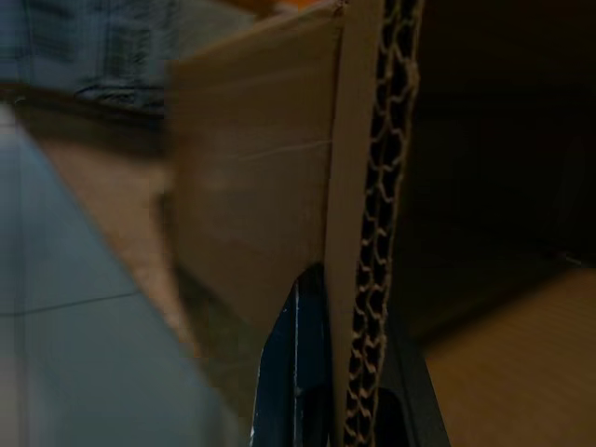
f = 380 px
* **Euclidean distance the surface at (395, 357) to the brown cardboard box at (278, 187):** 5.8 cm.
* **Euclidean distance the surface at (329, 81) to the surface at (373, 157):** 3.3 cm.
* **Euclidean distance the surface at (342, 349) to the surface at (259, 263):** 6.1 cm.
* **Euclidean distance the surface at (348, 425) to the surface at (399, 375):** 1.3 cm.
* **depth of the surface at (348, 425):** 6.8 cm.
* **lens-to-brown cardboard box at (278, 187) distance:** 11.1 cm.
